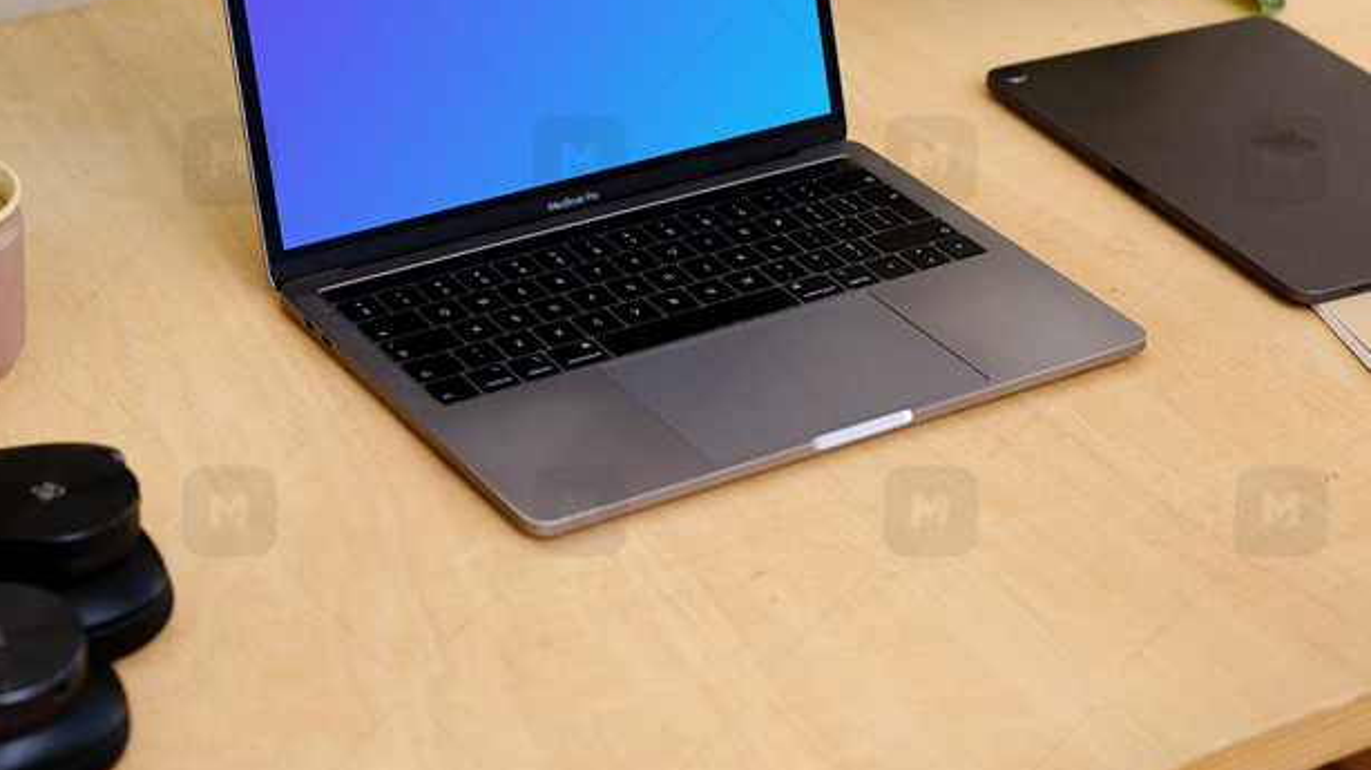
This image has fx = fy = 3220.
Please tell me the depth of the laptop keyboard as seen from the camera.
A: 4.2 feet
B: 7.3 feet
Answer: A
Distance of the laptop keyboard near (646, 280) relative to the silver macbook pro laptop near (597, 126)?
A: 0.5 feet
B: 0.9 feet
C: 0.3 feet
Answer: C
